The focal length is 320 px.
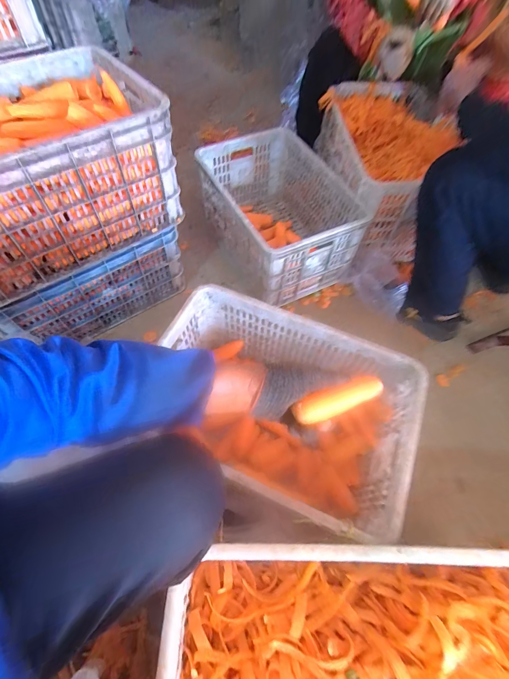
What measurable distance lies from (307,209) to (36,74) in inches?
33.47

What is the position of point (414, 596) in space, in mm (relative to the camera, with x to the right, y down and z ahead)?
(249, 398, 495)

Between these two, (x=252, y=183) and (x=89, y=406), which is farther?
(x=252, y=183)

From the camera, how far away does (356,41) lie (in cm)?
105.8

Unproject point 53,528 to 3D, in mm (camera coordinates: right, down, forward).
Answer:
(-177, 167, 282)

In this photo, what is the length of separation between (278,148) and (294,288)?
1.814ft

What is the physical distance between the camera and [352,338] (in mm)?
677

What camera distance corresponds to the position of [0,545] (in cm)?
26.5

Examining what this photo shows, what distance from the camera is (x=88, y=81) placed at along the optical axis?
71.0 centimetres

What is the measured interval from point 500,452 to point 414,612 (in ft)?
1.89

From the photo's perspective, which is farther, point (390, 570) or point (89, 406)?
point (390, 570)

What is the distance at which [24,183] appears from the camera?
574 millimetres

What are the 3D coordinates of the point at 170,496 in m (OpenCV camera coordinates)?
(-0.083, 0.155, 0.315)

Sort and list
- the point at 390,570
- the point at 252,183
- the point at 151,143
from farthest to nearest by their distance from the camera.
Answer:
the point at 252,183, the point at 151,143, the point at 390,570

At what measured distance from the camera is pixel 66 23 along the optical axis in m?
1.79

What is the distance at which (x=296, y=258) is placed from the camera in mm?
899

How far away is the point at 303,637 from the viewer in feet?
1.56

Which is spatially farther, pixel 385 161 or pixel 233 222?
pixel 385 161

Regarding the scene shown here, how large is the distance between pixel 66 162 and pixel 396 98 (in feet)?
4.31

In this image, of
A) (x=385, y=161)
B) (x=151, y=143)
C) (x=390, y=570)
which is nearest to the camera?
(x=390, y=570)

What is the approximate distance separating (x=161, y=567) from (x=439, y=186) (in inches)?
33.47

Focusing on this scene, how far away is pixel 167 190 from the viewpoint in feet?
2.52

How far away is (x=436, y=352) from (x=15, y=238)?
3.812ft
